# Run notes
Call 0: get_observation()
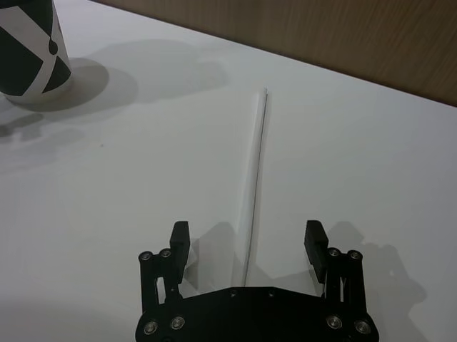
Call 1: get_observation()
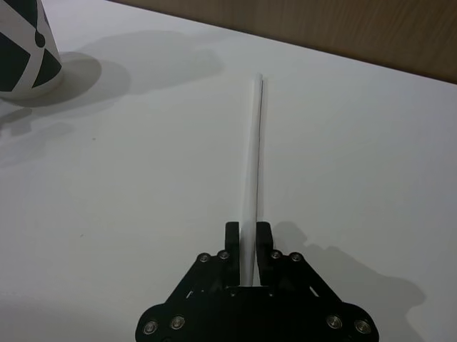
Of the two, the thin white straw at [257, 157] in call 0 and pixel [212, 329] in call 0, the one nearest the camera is pixel [212, 329] in call 0.
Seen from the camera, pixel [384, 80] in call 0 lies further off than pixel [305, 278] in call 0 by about 14.0 cm.
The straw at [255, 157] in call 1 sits 22.7 cm from the camera.
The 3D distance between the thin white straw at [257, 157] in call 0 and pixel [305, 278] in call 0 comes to 10.5 cm.
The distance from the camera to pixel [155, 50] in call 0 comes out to 34.1 cm.
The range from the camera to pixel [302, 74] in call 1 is 29.8 cm.
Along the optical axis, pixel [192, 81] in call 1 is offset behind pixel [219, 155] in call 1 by 5.9 cm.
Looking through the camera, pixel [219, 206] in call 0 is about 21.1 cm away.
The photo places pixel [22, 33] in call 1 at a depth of 21.9 cm.
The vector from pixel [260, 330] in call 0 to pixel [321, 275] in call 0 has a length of 6.2 cm.
